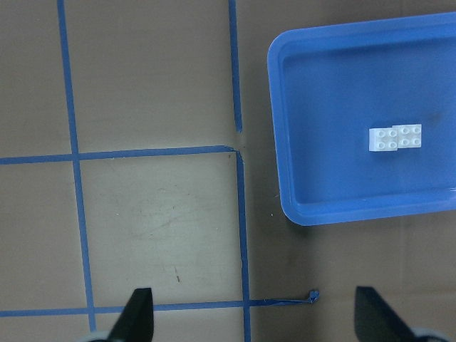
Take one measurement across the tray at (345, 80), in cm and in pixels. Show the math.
True size ~ 26.4 cm
Edge pixels: (359, 22), (379, 217)
Size in the image = sqrt((379 - 359)**2 + (217 - 22)**2) = 196 px
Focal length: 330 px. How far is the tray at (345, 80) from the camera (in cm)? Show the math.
Depth = focal length * true size / size in the image = 330 * 26.4 / 196 = 44.4 cm
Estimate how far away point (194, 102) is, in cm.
47.8
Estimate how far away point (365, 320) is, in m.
0.135
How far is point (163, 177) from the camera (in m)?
0.490
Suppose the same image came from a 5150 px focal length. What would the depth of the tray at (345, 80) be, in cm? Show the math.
Depth = focal length * true size / size in the image = 5150 * 26.4 / 196 = 693.7 cm
